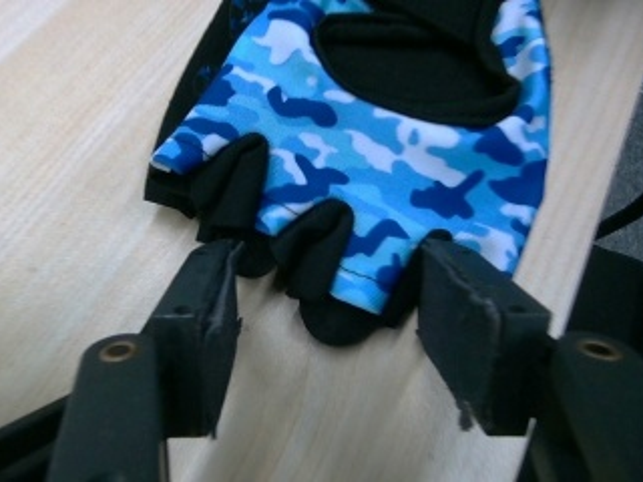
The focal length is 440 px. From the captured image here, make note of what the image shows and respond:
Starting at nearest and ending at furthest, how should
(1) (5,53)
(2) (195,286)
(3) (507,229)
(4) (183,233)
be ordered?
1. (2) (195,286)
2. (3) (507,229)
3. (4) (183,233)
4. (1) (5,53)

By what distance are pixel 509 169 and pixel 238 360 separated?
0.267 feet

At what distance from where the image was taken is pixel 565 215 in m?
0.128

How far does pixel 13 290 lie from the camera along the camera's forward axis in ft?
0.360

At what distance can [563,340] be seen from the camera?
0.219ft

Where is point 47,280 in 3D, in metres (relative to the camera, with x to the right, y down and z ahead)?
(-0.073, 0.010, 0.111)

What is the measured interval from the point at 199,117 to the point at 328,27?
0.152 ft

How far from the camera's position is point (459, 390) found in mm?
81

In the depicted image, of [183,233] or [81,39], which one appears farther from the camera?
[81,39]

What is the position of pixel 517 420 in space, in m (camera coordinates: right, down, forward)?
(0.032, 0.030, 0.073)

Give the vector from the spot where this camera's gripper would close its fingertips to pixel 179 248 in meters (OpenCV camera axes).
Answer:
(-0.042, -0.006, 0.003)

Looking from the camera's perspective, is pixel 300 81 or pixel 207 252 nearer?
pixel 207 252

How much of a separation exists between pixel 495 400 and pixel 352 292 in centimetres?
4.0

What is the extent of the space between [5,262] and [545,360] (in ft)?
0.421

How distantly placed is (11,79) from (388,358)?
14.7cm

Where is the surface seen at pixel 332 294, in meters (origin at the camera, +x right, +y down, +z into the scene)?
(0.002, 0.013, 0.104)

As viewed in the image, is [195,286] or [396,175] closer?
[195,286]

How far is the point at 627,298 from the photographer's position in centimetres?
23.0

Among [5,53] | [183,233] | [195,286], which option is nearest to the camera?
[195,286]

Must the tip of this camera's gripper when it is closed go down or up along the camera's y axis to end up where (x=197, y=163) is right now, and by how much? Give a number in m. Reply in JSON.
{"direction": "up", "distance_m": 0.026}

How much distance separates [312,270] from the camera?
0.103m

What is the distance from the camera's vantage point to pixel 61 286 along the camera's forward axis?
111mm

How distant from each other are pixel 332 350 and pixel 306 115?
0.060 meters

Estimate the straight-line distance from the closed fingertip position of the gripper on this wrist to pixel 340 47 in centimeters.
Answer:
6.3

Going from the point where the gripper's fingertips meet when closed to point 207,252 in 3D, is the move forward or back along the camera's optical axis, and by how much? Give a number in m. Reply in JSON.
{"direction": "back", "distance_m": 0.025}

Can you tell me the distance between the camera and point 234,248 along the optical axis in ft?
0.314

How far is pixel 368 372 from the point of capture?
0.108 meters
